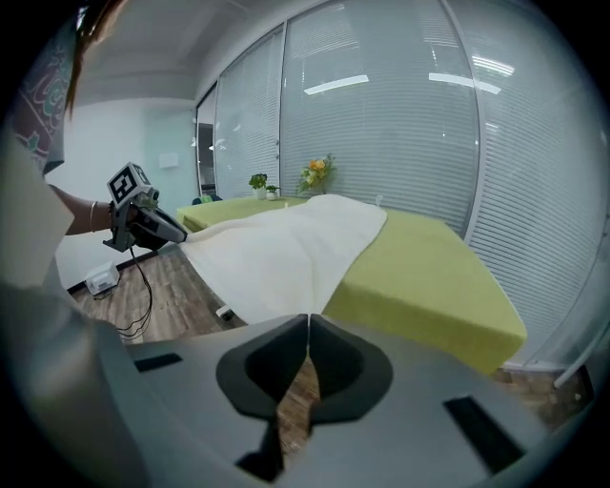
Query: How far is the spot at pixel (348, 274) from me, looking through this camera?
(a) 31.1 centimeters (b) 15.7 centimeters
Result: (b)
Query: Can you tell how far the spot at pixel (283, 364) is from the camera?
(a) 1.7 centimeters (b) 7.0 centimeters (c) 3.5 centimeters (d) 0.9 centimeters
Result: (b)
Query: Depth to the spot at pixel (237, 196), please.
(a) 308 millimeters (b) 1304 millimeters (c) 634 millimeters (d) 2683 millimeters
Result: (b)
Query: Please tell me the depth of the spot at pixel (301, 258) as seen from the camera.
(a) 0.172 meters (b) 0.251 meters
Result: (a)
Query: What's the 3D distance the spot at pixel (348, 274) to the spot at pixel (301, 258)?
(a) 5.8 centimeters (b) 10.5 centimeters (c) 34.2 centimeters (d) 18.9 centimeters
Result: (a)
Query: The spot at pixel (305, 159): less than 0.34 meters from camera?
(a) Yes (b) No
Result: (b)
